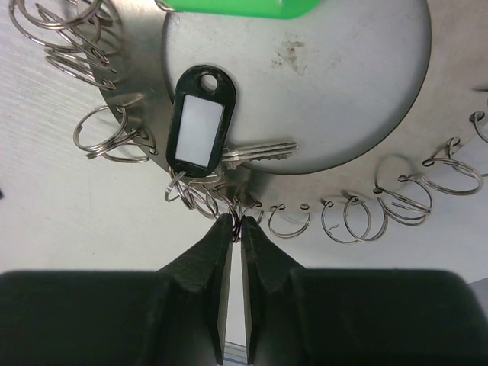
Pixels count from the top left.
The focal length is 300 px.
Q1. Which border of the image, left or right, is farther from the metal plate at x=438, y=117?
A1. left

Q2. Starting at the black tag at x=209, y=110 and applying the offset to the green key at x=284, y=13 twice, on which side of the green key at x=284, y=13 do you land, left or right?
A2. right

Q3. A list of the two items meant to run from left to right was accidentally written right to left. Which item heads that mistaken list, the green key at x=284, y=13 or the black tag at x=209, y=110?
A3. the green key

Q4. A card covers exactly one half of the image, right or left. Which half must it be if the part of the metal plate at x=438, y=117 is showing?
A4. left

